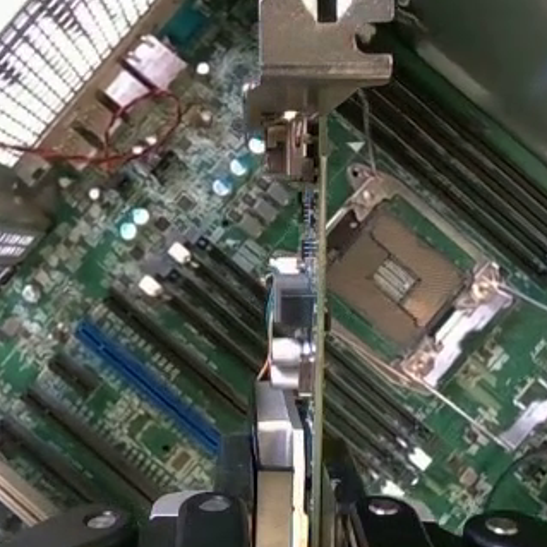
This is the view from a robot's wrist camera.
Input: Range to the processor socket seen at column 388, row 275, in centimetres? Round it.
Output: About 33 cm.
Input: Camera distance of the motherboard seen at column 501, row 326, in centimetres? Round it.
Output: Roughly 33 cm.
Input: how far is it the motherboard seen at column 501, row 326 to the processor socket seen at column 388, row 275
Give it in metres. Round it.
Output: I get 0.06 m.
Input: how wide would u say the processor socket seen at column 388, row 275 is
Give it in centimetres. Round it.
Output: 7 cm or so.
